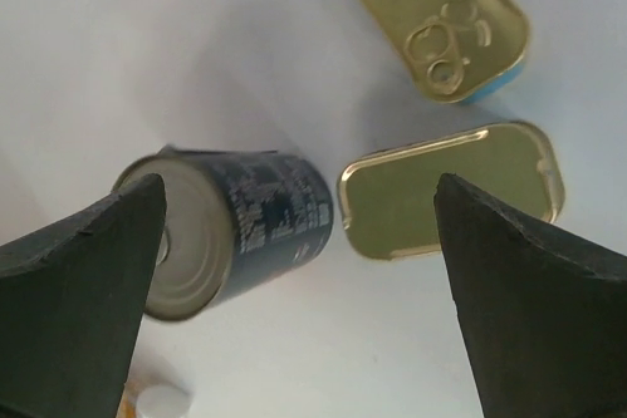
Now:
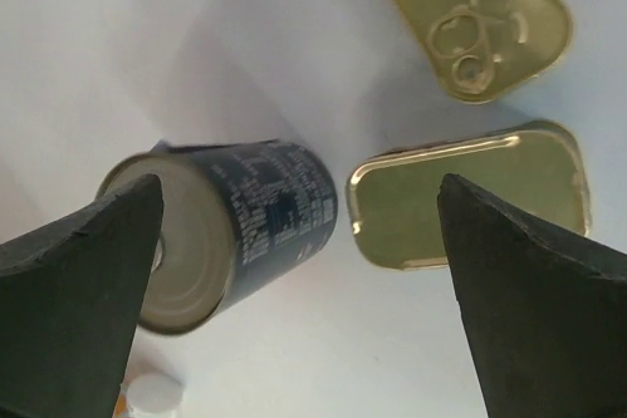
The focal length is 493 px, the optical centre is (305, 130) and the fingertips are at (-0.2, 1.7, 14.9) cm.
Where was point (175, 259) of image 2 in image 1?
[179, 251]
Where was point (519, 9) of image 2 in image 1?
[483, 17]
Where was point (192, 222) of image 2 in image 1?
[194, 216]
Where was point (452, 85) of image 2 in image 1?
[428, 88]
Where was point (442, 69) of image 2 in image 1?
[418, 74]
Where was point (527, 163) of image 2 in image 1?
[496, 153]
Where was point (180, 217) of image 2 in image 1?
[183, 213]
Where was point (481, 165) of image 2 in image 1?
[457, 157]
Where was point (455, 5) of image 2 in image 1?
[427, 17]
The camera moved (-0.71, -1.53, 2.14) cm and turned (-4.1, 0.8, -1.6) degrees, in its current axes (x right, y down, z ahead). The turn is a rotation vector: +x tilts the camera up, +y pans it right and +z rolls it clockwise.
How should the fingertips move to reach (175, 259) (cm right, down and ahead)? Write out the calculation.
In image 1: (179, 251)
Lens distortion: small
Without the rotation = (179, 251) rotated by (4.1, -0.8, 1.6) degrees = (171, 211)
Shift in y = 211 − 259 = -48 px
Pixels from centre = 211 − 130 = 81 px
Depth = (focal length × move down − pixels from centre × move ahead) / shift = (493 × (-1.53) − 81 × 2.14) / (-48) = (-754.29 − 173.34) / (-48) = -927.63 / (-48) = 19.3 cm
Right of the camera = (x − centre x) × depth / focal length = (175 − 305) × 19.3 / 493 = -5.1 cm
Down from the camera = (y − centre y) × depth / focal length = (259 − 130) × 19.3 / 493 = 5.1 cm
From the fingertips = (right, down, depth) − fingertips = (-5.1, 5.1, 19.3) − (-0.2, 1.7, 14.9) = (-4.9, 3.4, 4.4) cm
Would the fingertips close on that exact spot? no
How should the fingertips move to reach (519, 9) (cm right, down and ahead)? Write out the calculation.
In image 1: (483, 17)
Lens distortion: small
Without the rotation = (483, 17) rotated by (4.1, -0.8, 1.6) degrees = (482, -15)
Shift in x = 482 − 519 = -37 px
Pixels from centre = 482 − 305 = 177 px
Depth = (focal length × move right − pixels from centre × move ahead) / shift = (493 × (-0.71) − 177 × 2.14) / (-37) = (-350.03 − 378.78) / (-37) = -728.81 / (-37) = 19.7 cm
Right of the camera = (x − centre x) × depth / focal length = (519 − 305) × 19.7 / 493 = 8.6 cm
Down from the camera = (y − centre y) × depth / focal length = (9 − 130) × 19.7 / 493 = -4.8 cm
From the fingertips = (right, down, depth) − fingertips = (8.6, -4.8, 19.7) − (-0.2, 1.7, 14.9) = (8.8, -6.5, 4.8) cm
Would the fingertips close on that exact spot? no
